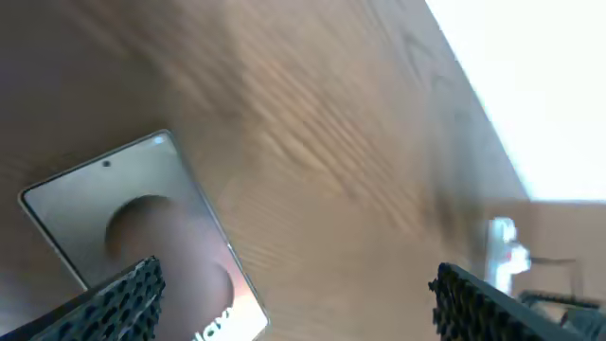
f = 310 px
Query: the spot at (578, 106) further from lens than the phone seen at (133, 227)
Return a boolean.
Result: true
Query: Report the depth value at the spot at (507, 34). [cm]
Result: 49.0 cm
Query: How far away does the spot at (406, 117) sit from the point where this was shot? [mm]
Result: 417 mm
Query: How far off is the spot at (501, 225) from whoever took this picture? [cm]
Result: 65.4 cm
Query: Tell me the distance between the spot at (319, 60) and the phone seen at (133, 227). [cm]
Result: 21.9 cm
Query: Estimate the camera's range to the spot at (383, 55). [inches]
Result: 15.0 in
